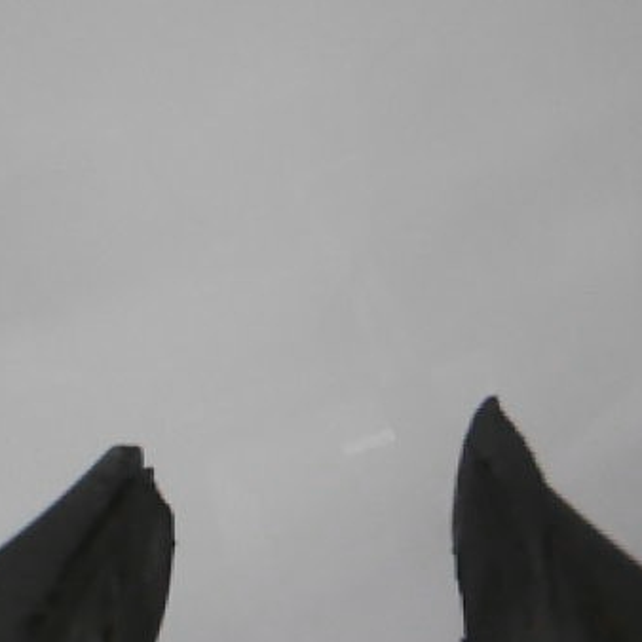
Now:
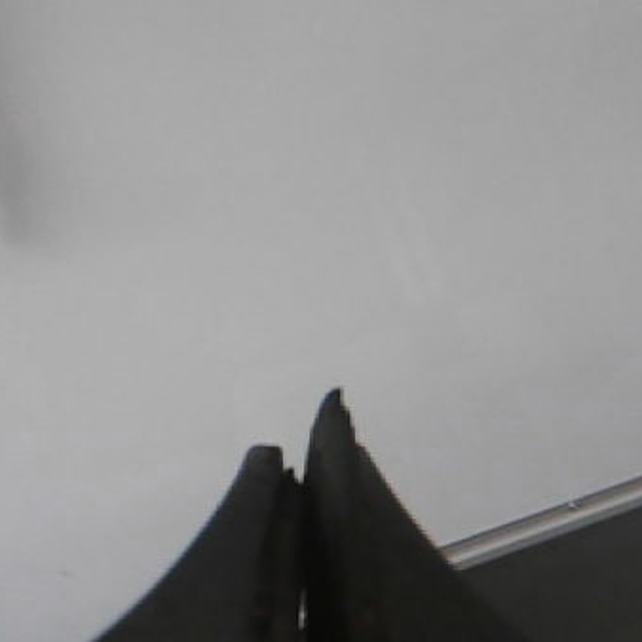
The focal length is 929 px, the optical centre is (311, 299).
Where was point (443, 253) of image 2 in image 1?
[417, 400]
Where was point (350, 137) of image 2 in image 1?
[314, 302]
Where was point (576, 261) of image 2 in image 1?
[552, 392]
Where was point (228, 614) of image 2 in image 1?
on the gripper
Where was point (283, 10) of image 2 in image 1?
[237, 190]
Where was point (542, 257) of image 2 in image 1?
[517, 392]
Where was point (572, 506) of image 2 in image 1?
hidden
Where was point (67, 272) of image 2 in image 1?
[34, 465]
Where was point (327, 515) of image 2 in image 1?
on the gripper
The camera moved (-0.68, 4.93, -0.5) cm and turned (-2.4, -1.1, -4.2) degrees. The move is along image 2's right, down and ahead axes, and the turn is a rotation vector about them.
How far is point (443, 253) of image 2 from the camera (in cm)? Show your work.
Match in image 1: (417, 400)
Lens distortion: small
Without the rotation = (417, 400) rotated by (2.4, 1.1, 4.2) degrees = (428, 369)
Shift in y = 369 - 253 = 116 px
Pixels from centre = 369 - 299 = 70 px
Depth = (focal length × move down - pixels from centre × move ahead) / shift = (929 × 4.93 - 70 × (-0.5)) / 116 = (4579.97 - (-35)) / 116 = 4614.97 / 116 = 39.8 cm
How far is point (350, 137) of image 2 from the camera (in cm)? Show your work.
Match in image 1: (314, 302)
Lens distortion: small
Without the rotation = (314, 302) rotated by (2.4, 1.1, 4.2) degrees = (333, 264)
Shift in y = 264 - 137 = 127 px
Pixels from centre = 264 - 299 = -35 px
Depth = (focal length × move down - pixels from centre × move ahead) / shift = (929 × 4.93 - (-35) × (-0.5)) / 127 = (4579.97 - 17.5) / 127 = 4562.47 / 127 = 35.9 cm
